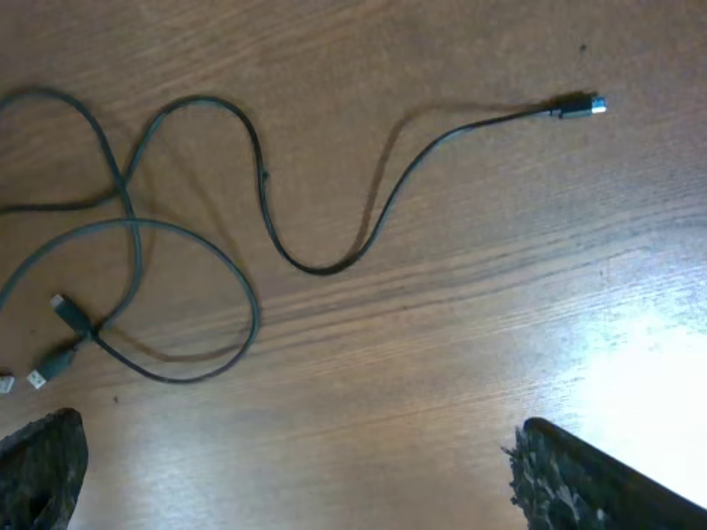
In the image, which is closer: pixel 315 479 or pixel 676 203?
pixel 676 203

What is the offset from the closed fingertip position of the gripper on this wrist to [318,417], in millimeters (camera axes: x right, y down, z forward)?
(-15, 72, 238)

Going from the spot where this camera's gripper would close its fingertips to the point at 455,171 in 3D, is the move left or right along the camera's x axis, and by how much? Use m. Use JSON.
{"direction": "right", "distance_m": 0.068}

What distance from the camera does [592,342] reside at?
31.0 centimetres

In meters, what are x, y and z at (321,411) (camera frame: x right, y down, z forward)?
(-0.023, 0.102, 0.331)

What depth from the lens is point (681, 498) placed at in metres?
0.068

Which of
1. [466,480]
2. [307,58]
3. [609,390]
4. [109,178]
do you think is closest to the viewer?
[307,58]

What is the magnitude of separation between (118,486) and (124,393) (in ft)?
0.279

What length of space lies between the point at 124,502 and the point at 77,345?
13.8 cm

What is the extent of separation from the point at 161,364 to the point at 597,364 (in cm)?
28.8

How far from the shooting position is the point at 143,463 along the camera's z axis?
350 mm

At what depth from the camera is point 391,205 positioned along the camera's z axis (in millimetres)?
284

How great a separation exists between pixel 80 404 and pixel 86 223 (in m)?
0.141

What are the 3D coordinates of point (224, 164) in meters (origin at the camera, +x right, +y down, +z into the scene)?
(-0.079, -0.062, 0.287)

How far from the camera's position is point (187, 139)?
0.283 meters

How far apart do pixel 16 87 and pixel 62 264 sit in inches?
4.56

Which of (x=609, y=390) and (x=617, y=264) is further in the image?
(x=609, y=390)

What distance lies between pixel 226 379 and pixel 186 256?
0.091 m

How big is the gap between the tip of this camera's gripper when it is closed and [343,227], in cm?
20.9

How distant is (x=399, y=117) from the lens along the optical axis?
277 millimetres

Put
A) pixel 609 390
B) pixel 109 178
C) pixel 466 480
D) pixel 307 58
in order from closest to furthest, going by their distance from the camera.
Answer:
1. pixel 307 58
2. pixel 109 178
3. pixel 609 390
4. pixel 466 480

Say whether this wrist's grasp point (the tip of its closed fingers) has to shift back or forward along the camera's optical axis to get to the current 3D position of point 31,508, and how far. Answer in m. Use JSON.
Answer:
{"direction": "back", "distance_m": 0.020}

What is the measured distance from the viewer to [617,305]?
303 millimetres

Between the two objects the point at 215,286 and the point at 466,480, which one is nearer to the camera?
the point at 215,286

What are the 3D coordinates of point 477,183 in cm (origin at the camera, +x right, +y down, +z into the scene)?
(7.1, -4.7, 28.6)

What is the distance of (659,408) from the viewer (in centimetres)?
32.1

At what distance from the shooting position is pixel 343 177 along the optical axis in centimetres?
28.7
